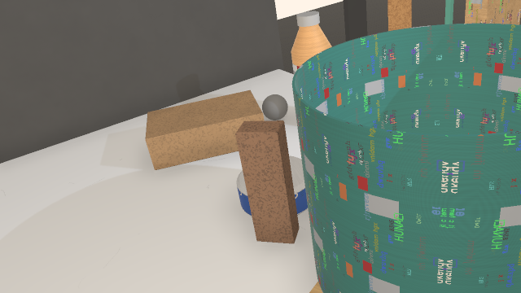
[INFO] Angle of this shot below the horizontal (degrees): 28°
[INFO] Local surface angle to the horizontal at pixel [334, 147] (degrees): 90°
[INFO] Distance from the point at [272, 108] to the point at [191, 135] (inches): 5 inches
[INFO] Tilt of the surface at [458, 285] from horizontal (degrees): 90°
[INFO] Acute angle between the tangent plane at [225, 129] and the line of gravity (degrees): 0°
